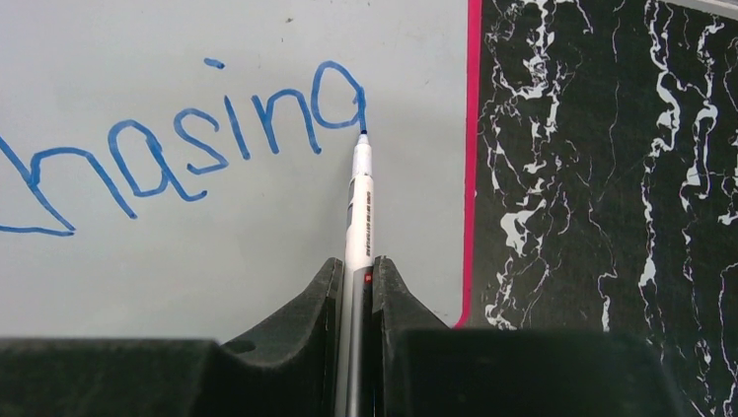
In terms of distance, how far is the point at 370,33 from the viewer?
16.6 cm

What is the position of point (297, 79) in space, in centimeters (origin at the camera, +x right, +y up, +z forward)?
(-2.8, 5.1, 17.1)

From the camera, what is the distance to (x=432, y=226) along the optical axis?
23.9 centimetres

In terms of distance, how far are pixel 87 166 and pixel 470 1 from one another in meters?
0.17

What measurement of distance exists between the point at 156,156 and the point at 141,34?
0.157 ft

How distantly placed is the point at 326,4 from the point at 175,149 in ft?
0.27

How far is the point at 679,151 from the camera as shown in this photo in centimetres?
39.7

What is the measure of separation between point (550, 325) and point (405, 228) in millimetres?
194

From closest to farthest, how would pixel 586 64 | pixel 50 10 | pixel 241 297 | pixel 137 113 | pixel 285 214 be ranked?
pixel 50 10 < pixel 137 113 < pixel 285 214 < pixel 241 297 < pixel 586 64

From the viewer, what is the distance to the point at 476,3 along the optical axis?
16.9 cm

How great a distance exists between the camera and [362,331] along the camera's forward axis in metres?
0.12

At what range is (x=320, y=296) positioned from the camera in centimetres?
10.6

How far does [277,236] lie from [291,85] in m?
0.08

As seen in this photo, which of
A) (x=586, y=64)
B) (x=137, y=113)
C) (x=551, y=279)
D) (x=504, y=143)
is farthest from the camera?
(x=586, y=64)

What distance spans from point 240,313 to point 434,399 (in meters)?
0.23

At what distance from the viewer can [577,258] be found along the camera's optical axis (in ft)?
1.20

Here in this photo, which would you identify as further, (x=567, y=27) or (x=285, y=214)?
(x=567, y=27)

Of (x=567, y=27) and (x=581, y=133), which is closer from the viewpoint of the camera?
(x=581, y=133)

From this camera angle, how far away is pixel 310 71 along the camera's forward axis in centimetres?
17.0

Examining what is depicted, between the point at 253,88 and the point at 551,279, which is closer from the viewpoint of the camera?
the point at 253,88

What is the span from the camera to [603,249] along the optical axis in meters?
0.37

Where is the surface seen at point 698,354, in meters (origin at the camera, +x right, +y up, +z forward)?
(0.279, -0.124, 0.347)

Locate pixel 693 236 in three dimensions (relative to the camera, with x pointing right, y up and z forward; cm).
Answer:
(29.5, -2.5, 37.5)
